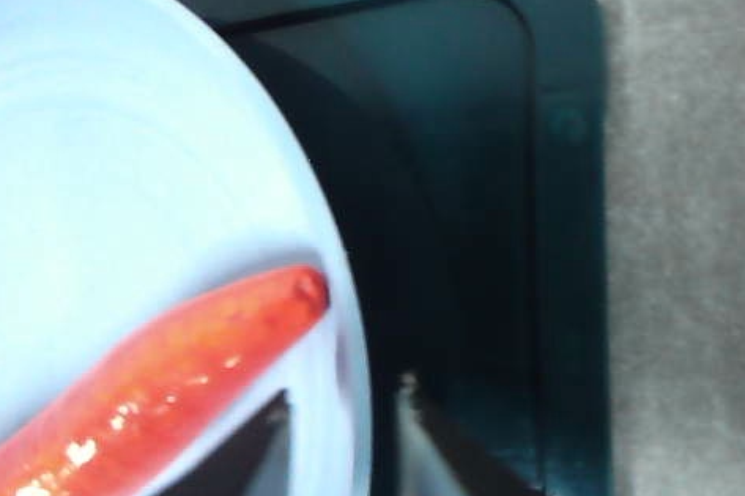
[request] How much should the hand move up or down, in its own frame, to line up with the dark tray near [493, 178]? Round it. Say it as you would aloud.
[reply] up by four centimetres
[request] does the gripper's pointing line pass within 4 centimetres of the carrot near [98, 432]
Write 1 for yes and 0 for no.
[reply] 0
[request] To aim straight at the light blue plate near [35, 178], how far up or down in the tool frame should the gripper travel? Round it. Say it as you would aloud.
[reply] up by three centimetres
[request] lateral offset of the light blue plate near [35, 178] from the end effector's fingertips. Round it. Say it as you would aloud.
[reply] left by eight centimetres
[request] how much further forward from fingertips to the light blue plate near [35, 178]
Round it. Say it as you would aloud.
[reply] eight centimetres
